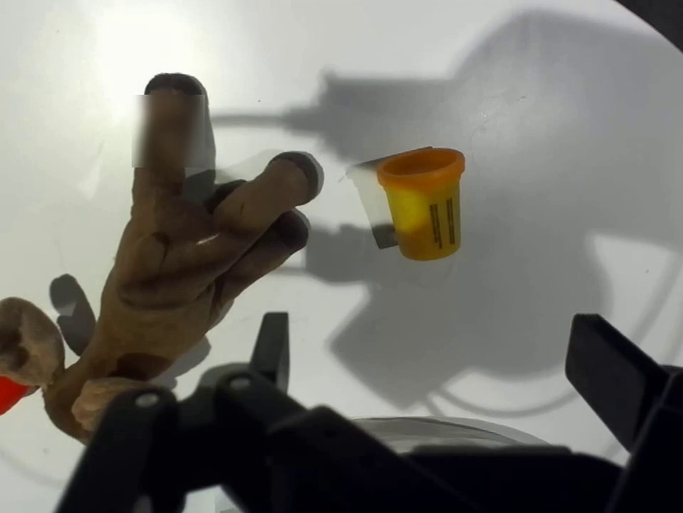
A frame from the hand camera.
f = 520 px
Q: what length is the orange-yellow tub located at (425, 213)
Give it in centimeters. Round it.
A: About 7 centimeters, I think.
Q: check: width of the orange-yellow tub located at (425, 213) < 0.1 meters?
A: yes
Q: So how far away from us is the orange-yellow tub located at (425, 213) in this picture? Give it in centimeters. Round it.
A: 30 centimeters.
